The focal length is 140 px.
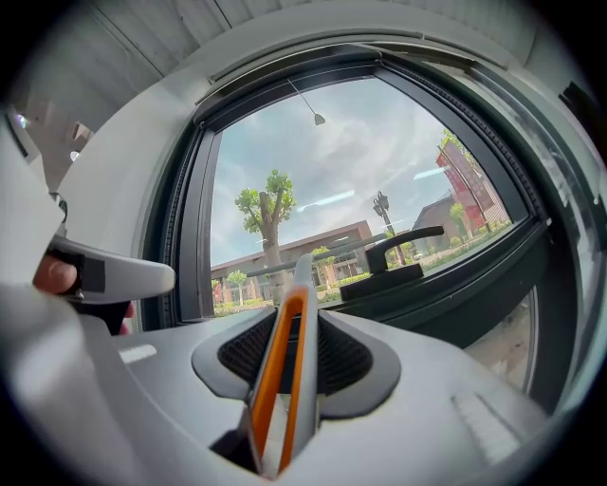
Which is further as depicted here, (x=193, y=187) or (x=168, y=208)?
(x=193, y=187)

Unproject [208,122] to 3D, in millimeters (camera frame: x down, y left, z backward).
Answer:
(-484, 383, -437)

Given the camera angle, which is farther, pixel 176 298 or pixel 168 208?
pixel 168 208

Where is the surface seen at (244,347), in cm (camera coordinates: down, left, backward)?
(5.9, 3.0, -6.4)

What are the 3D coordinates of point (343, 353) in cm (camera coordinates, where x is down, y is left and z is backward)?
(6.1, -2.3, -6.3)

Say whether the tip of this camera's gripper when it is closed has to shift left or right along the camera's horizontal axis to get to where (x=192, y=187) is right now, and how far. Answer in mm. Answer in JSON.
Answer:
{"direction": "left", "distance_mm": 319}

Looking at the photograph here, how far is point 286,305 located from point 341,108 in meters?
0.578

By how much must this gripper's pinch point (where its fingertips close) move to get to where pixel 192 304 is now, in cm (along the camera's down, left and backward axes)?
(9.7, 24.0, -15.9)

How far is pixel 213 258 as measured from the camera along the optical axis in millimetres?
351

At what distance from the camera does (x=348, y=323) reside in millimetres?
70

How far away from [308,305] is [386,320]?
0.316 ft

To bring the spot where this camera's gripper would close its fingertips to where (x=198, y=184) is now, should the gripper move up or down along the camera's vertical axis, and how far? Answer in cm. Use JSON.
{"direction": "up", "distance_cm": 22.7}

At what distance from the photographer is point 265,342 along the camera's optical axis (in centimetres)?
8.6

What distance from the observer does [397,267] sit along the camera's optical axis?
0.173m

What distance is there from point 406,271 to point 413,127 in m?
0.424

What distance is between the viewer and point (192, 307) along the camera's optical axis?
26.3 cm

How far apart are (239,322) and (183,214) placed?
38.3 centimetres

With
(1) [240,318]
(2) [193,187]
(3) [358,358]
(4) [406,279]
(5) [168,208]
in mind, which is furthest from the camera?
(2) [193,187]

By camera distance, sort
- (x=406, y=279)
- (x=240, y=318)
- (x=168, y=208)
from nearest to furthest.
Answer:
(x=240, y=318) < (x=406, y=279) < (x=168, y=208)

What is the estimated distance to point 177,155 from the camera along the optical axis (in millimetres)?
360

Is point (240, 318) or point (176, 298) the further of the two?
point (176, 298)

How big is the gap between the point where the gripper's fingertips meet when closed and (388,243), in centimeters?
16.2

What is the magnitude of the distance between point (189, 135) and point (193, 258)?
50.7 centimetres

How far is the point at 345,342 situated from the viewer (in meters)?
0.062

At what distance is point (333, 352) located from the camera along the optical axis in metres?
0.071

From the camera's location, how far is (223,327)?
0.204 feet

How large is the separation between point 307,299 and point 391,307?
0.109 m
